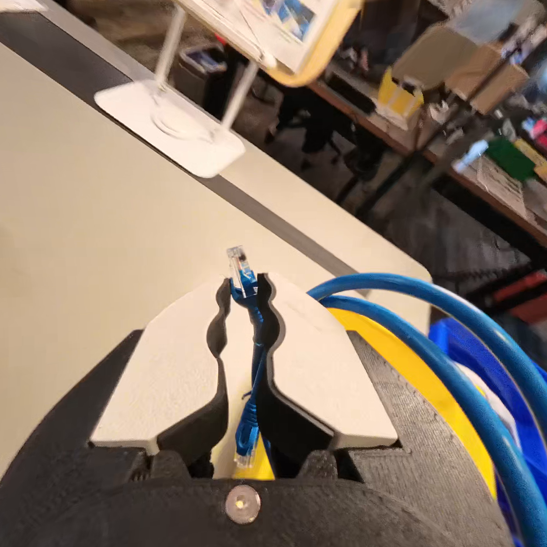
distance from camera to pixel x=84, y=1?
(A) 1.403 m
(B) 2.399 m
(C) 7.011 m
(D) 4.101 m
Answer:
(B)
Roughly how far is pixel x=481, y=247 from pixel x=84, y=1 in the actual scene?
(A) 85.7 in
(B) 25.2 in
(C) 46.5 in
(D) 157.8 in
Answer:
(D)
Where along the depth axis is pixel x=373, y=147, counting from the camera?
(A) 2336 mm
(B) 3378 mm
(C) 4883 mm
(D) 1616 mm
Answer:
(D)
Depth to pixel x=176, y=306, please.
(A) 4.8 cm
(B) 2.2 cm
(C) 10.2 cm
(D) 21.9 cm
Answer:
(C)
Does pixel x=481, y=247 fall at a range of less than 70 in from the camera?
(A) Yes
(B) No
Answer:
(B)
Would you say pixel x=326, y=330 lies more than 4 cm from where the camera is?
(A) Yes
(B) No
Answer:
(A)
